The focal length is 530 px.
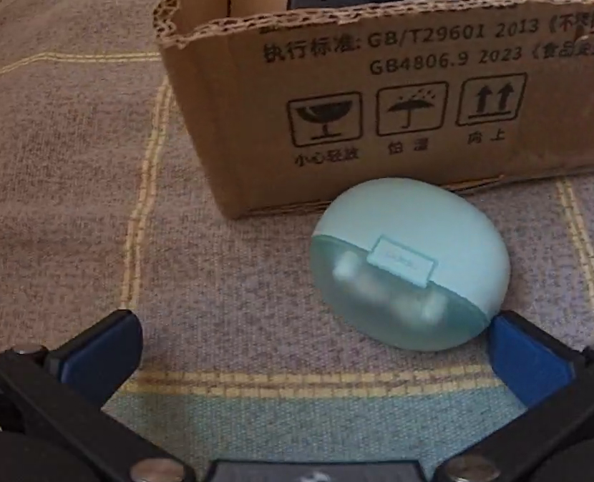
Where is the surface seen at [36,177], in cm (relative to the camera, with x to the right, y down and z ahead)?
(-10.4, -2.3, 19.4)

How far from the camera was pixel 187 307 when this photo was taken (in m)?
0.166

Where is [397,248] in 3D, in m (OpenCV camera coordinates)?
(0.026, 0.002, 0.136)

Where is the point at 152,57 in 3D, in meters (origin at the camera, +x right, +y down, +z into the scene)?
(-0.066, -0.082, 0.227)

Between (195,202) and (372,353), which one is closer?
(372,353)

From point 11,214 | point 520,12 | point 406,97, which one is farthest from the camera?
point 11,214

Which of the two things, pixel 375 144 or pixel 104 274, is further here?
pixel 104 274

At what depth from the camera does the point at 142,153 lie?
19.9cm

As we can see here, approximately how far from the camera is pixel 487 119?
14.7 cm

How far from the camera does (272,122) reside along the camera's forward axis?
141mm

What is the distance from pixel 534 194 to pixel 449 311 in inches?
2.81

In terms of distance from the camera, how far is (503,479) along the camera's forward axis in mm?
60

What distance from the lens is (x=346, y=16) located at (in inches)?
4.52

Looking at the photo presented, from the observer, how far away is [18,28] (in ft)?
0.834

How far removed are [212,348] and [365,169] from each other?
0.236ft

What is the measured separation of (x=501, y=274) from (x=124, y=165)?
140 mm

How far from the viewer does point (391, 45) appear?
0.121m

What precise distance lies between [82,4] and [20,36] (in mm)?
39

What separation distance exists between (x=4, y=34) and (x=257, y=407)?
248mm

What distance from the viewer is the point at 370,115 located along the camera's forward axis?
142mm

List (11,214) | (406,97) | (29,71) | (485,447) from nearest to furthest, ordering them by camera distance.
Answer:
(485,447) → (406,97) → (11,214) → (29,71)

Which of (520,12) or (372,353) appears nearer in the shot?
(520,12)

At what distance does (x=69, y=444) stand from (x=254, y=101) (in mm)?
95
